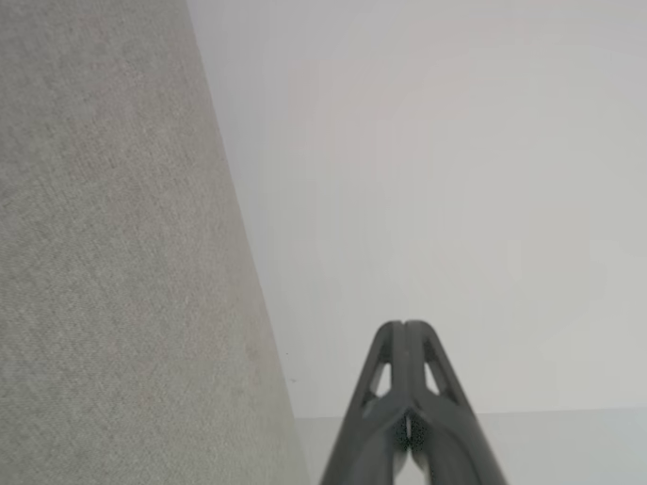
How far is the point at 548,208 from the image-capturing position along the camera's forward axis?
1.685ft

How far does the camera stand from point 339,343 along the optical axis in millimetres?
679

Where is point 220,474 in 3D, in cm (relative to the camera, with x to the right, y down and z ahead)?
(-7.5, 16.9, 34.3)

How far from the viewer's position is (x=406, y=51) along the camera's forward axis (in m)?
0.473

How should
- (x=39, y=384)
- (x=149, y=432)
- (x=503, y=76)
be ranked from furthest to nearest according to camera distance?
(x=503, y=76), (x=149, y=432), (x=39, y=384)

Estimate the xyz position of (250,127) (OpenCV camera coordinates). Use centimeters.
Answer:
(-8.2, -13.0, 54.9)

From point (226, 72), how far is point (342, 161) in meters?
0.154

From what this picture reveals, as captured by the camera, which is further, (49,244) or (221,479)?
(221,479)

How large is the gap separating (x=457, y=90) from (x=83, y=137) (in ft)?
1.217

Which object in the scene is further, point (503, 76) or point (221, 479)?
point (503, 76)

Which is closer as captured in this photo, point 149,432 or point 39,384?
point 39,384

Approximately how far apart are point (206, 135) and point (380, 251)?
295 millimetres

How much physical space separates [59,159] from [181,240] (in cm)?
10.3

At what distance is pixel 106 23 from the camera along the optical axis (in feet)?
0.824

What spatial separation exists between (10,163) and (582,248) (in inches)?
21.30

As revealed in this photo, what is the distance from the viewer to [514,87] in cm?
46.1

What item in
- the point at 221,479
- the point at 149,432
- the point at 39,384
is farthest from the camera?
the point at 221,479

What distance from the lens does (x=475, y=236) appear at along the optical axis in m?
0.559

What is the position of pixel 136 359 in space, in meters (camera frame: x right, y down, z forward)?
(-0.096, 0.061, 0.253)

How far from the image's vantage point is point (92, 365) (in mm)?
223

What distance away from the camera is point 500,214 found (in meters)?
0.536

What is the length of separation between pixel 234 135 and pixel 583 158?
39.3cm

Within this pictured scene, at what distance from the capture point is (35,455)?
7.45 inches
